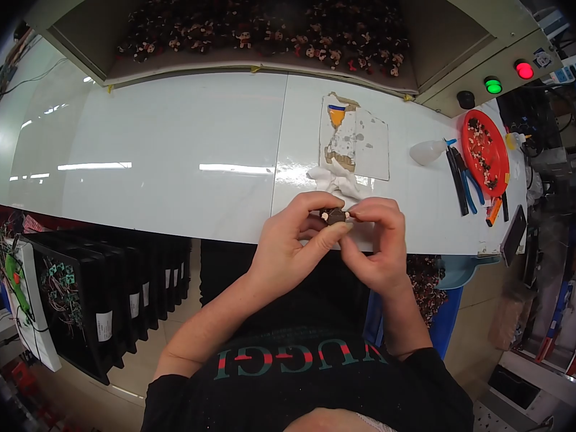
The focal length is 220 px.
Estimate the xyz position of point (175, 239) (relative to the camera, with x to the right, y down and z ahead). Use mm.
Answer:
(-428, 88, 764)

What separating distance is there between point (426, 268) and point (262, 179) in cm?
69.8

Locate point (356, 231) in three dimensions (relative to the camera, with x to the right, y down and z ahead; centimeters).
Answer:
(9.3, 2.0, 29.1)

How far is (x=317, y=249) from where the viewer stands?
21.6 centimetres

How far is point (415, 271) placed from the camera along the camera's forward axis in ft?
2.16

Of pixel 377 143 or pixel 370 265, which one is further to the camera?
pixel 377 143

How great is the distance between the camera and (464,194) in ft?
0.98

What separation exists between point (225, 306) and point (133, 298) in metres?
0.43

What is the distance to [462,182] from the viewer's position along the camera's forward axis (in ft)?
0.98

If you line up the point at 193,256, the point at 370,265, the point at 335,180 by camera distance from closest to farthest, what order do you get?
the point at 370,265, the point at 335,180, the point at 193,256

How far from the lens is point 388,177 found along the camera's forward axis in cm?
29.2

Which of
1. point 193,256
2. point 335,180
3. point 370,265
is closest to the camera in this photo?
point 370,265

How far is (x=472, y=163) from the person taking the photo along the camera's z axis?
287 mm

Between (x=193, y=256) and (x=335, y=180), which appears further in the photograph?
(x=193, y=256)

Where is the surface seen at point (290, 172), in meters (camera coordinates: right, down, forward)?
(0.003, -0.056, 0.282)

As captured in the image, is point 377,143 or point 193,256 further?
point 193,256

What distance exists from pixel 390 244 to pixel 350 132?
161mm

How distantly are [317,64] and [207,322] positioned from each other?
385 mm

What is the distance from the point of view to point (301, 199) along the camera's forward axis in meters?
0.20

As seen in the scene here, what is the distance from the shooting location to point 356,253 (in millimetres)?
231

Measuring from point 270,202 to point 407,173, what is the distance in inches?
8.23

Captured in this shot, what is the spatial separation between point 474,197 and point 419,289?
476 millimetres

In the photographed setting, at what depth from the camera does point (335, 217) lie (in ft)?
0.72
